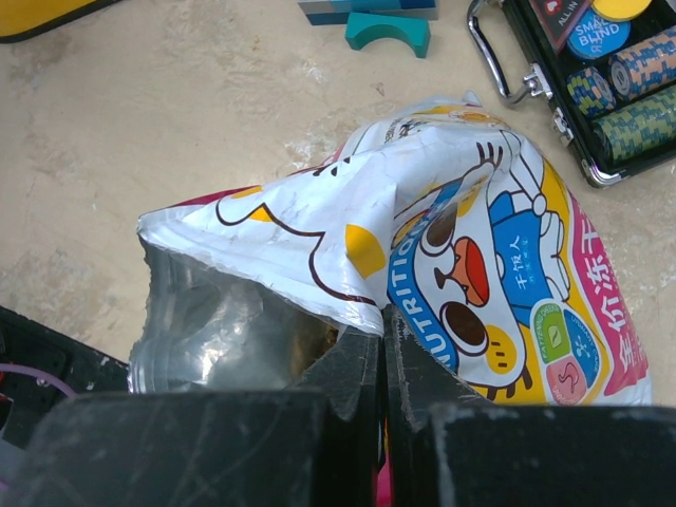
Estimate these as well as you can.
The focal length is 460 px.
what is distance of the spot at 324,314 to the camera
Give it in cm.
~12.4cm.
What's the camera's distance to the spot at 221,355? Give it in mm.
~181mm.
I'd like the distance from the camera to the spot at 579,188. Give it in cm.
~38.0cm.
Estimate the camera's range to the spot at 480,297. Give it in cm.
~19.2cm.
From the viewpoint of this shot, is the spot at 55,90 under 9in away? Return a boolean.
False
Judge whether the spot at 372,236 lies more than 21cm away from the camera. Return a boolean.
False
